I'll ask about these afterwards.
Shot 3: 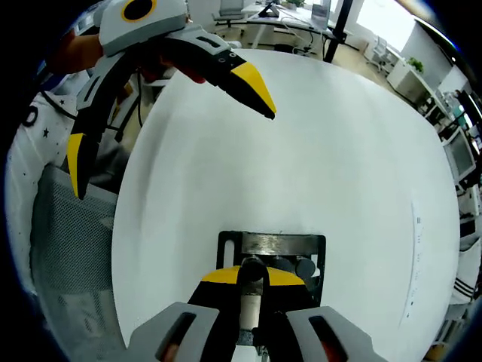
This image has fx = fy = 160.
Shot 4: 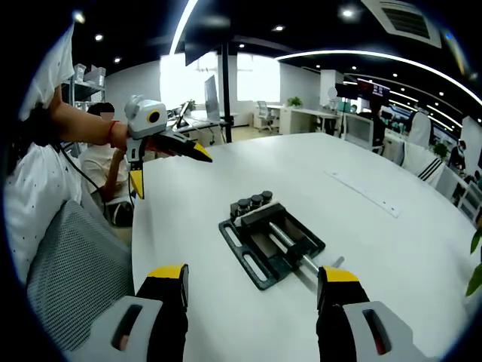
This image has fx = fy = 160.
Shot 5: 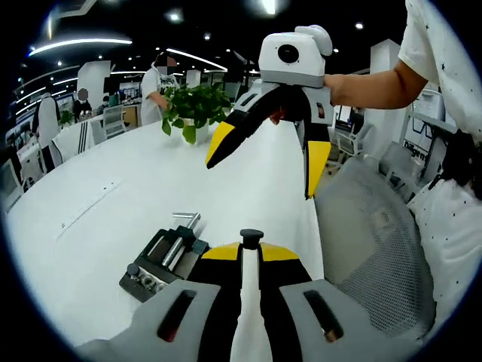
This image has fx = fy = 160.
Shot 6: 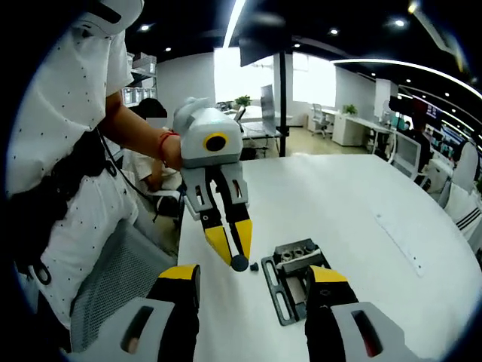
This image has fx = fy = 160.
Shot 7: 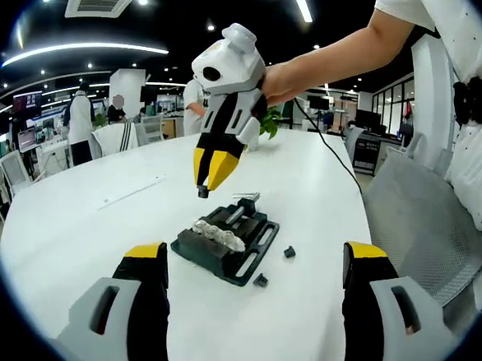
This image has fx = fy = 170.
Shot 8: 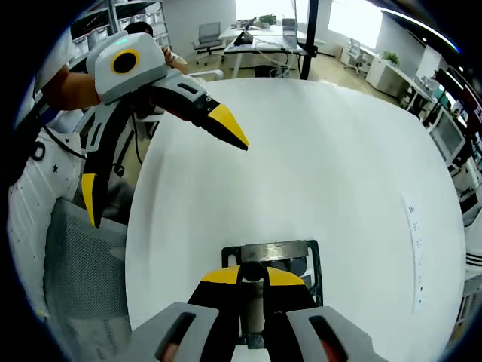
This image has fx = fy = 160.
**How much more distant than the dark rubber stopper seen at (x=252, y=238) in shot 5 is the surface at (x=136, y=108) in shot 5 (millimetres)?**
Approx. 3192 millimeters.

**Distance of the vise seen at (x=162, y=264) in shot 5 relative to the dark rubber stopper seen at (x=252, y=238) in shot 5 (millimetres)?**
Approx. 164 millimeters.

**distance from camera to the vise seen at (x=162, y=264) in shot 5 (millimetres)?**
Approx. 183 millimeters.

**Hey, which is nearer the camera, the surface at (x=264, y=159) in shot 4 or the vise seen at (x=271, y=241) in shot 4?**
The vise seen at (x=271, y=241) in shot 4.

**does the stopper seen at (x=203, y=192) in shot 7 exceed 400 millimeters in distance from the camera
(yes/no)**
No.

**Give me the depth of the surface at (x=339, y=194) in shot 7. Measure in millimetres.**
Approx. 440 millimeters.

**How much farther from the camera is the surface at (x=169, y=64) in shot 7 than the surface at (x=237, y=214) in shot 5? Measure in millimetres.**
4025 millimeters.

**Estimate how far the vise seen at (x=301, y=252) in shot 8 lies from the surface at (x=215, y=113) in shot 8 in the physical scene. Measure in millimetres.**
Approx. 174 millimeters.

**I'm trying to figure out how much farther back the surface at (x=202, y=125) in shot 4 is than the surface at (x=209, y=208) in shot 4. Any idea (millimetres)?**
Approx. 361 millimeters.

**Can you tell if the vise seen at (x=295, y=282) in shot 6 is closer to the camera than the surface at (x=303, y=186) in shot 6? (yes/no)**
Yes.

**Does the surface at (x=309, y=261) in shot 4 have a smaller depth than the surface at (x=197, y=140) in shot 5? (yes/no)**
Yes.

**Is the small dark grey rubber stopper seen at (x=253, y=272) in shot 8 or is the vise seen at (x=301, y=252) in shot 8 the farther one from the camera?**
The vise.

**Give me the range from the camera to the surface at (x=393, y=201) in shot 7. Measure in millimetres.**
Approx. 271 millimeters.

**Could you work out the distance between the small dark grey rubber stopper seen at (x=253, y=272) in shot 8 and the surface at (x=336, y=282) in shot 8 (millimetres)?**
Approx. 168 millimeters.

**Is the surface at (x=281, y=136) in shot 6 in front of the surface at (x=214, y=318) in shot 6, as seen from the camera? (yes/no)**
No.

